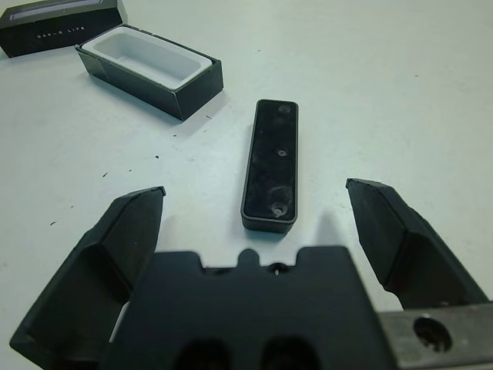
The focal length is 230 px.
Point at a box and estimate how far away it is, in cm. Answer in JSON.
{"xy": [173, 89], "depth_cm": 14.6}
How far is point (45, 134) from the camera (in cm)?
15.3
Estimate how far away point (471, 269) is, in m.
0.113
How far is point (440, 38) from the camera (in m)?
0.240
